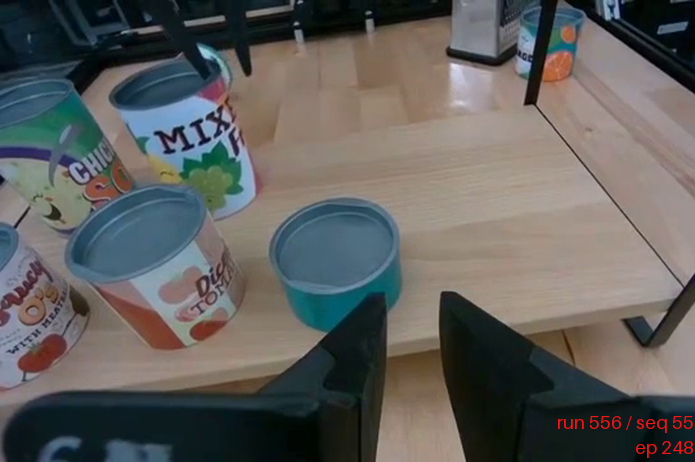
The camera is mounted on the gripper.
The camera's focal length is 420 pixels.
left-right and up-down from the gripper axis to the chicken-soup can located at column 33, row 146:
Left: 8.0 inches, then up: 0.9 inches.
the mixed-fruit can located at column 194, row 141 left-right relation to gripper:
Left.
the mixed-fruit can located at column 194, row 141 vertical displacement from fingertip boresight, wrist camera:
Up: 1.0 inches.
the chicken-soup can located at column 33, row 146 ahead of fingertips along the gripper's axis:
5.6 inches.
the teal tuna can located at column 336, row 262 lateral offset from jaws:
Left: 1.1 inches.
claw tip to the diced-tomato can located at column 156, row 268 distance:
4.7 inches.
